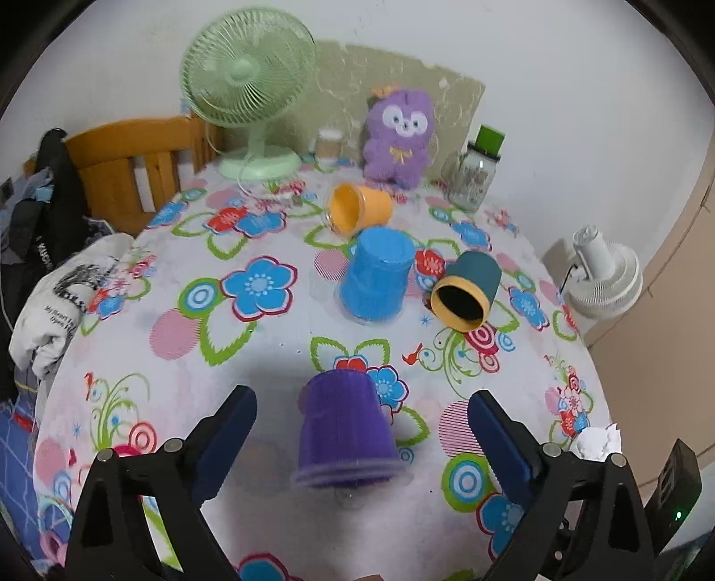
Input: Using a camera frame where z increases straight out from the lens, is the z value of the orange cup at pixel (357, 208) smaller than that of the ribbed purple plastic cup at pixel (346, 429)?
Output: no
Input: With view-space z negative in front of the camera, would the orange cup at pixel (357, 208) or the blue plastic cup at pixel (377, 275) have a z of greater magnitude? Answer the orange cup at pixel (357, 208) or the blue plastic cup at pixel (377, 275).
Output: the orange cup
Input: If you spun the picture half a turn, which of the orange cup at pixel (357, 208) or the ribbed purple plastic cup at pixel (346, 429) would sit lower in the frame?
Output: the orange cup
